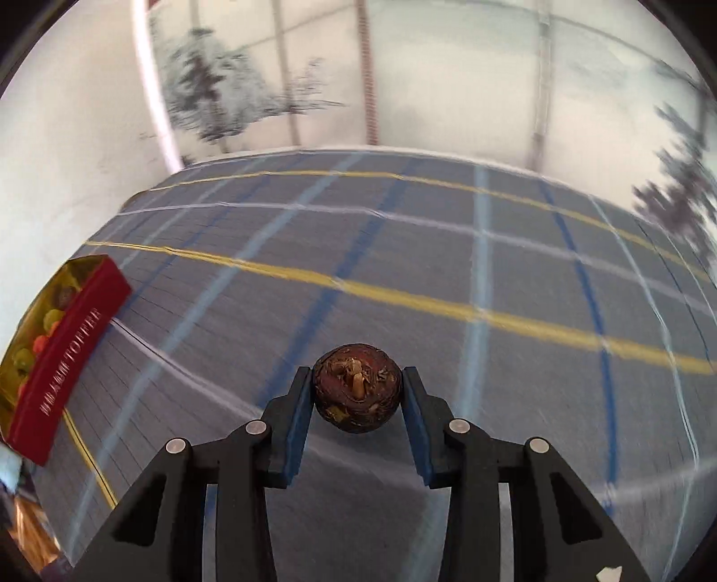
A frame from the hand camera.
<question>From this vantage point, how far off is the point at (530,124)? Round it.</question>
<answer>51cm</answer>
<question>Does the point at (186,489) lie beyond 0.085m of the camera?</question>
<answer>no</answer>
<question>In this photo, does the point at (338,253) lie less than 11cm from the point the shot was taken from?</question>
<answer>no</answer>
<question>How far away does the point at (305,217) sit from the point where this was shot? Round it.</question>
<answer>28cm</answer>
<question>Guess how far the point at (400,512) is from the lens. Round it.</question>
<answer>10cm</answer>
